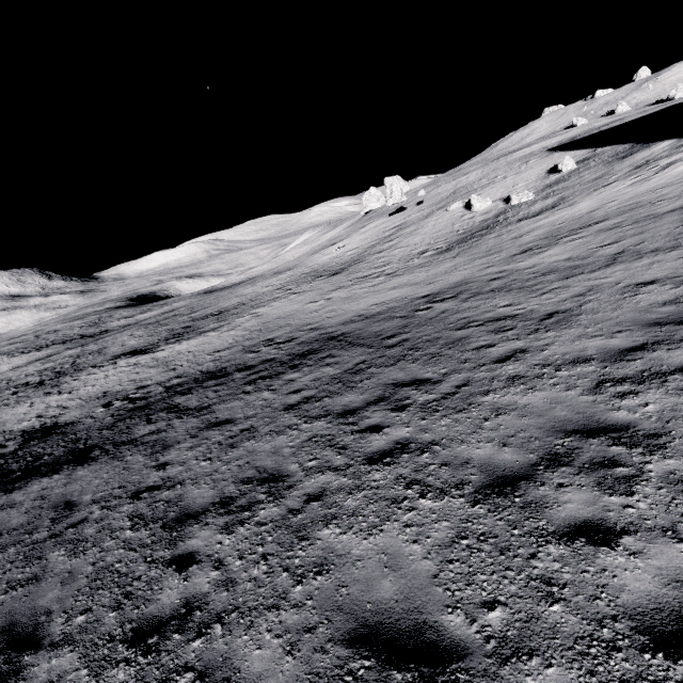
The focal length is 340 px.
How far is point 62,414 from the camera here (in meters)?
18.2

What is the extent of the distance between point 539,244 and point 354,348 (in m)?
10.7

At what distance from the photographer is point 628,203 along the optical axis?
16141mm

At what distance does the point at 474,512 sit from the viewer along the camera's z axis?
15.3 feet

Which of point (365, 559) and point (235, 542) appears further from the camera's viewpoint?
point (235, 542)

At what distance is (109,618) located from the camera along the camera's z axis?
4.92 metres

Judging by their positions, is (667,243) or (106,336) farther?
(106,336)

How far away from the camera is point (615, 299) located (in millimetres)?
9070

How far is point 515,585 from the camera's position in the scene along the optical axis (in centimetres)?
366

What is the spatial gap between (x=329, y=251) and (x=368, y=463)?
158ft

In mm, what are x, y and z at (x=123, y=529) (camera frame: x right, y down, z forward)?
(-4376, 3777, 6848)

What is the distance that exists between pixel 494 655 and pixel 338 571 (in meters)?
1.97

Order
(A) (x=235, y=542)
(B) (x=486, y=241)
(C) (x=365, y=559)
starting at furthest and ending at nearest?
(B) (x=486, y=241) > (A) (x=235, y=542) > (C) (x=365, y=559)

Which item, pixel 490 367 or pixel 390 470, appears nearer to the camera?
pixel 390 470

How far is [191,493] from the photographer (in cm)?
734

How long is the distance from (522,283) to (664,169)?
525 inches

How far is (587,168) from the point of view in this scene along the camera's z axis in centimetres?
2522

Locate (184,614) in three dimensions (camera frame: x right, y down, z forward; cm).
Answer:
(-213, 369, 462)

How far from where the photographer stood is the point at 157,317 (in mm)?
59625

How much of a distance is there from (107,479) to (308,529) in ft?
23.2

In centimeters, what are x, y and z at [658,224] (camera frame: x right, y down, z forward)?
(1167, -430, 1255)

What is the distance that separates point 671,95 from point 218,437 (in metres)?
89.2

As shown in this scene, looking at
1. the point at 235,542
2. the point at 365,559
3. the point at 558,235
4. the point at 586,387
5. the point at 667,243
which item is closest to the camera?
the point at 365,559
